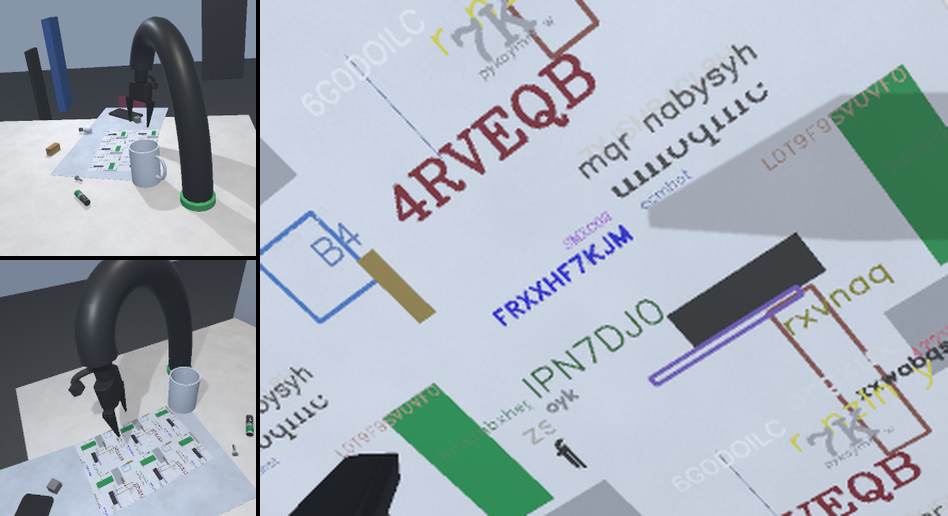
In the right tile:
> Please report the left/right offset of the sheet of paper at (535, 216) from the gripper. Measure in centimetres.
left 2.7 centimetres
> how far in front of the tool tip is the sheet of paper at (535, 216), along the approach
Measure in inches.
3.1 inches
